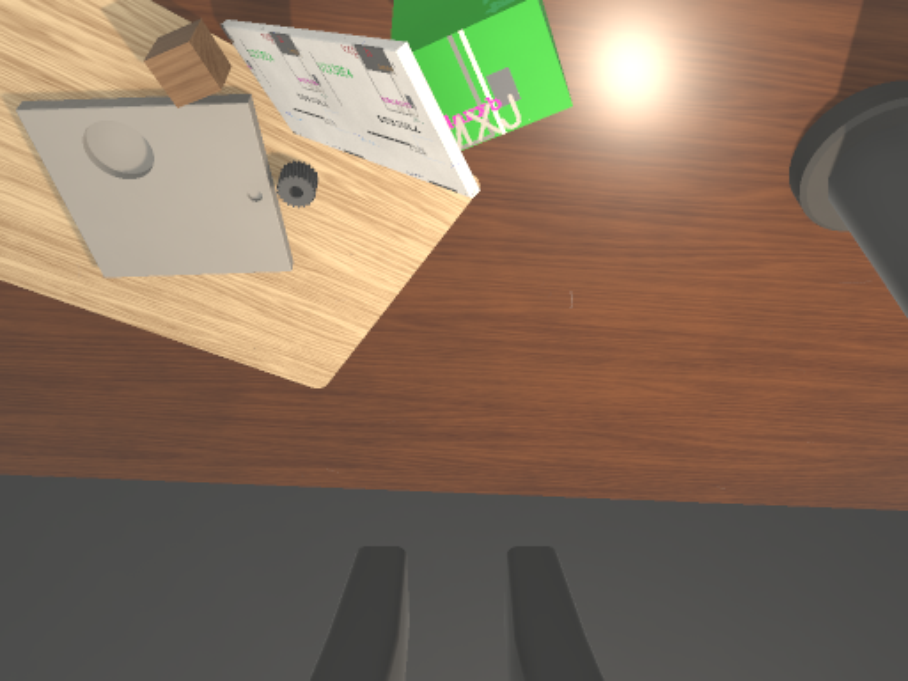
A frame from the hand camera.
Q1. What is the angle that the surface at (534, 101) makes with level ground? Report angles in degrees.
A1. 0

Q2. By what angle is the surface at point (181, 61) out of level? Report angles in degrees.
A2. 0

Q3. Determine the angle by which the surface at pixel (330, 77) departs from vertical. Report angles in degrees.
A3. 40

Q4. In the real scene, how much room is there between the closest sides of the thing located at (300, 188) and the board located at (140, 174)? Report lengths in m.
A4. 0.005

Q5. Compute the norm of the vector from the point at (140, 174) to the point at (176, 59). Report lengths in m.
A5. 0.092

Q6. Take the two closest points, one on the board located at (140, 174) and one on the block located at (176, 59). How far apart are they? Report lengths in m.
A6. 0.007

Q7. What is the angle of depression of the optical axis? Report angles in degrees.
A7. 43

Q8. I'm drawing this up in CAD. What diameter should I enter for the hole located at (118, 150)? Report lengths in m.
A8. 0.037

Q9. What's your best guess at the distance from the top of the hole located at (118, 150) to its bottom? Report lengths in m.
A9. 0.006

